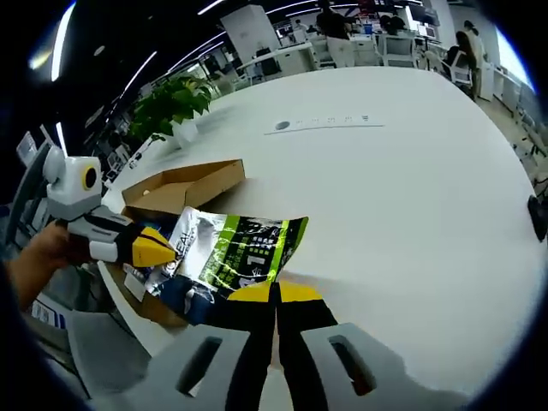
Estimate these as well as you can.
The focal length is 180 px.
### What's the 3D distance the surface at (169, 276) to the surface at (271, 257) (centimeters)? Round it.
About 11 centimeters.

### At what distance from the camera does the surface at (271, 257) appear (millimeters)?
149 millimeters.

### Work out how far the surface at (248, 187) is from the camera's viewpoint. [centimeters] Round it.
I'd estimate 34 centimeters.

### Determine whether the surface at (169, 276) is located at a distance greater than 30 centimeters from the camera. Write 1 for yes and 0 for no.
0

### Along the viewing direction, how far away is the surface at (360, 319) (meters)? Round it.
It's roughly 0.15 meters from the lens.

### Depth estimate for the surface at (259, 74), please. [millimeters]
Estimated at 3723 millimeters.

